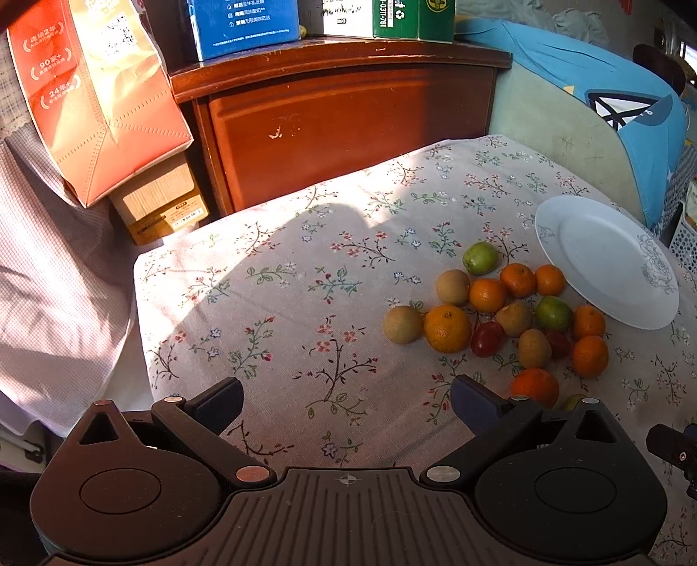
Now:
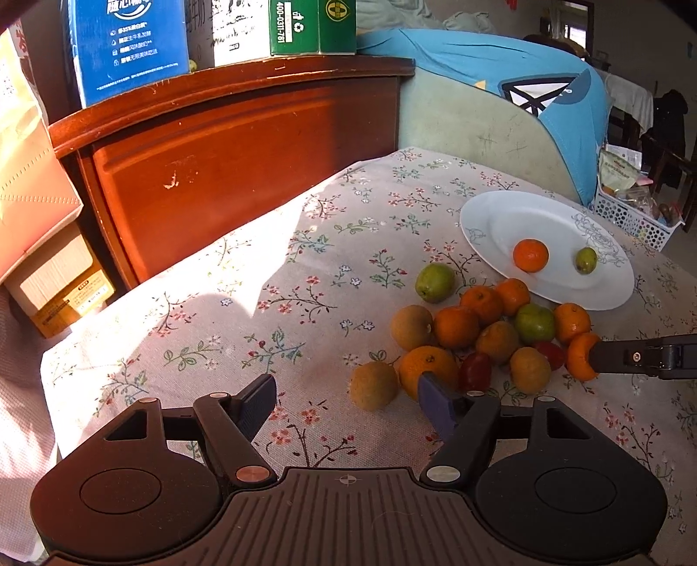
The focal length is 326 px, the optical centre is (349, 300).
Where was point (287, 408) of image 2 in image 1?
[334, 326]
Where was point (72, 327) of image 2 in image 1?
[164, 239]
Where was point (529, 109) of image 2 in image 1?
[611, 122]
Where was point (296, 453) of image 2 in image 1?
[330, 360]
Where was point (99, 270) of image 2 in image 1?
[198, 195]
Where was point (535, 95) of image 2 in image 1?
[618, 110]
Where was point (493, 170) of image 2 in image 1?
[570, 172]
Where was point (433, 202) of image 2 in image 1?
[504, 190]
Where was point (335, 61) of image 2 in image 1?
[432, 48]
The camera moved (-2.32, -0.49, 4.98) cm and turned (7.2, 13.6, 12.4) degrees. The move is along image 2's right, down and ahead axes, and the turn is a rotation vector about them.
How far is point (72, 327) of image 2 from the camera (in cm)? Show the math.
In image 1: (164, 239)
Lens distortion: too large to triangulate
Estimated depth ≈ 31.2 cm
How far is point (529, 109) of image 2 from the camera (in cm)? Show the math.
In image 1: (611, 122)
Lens distortion: too large to triangulate
Estimated depth ≈ 33.5 cm
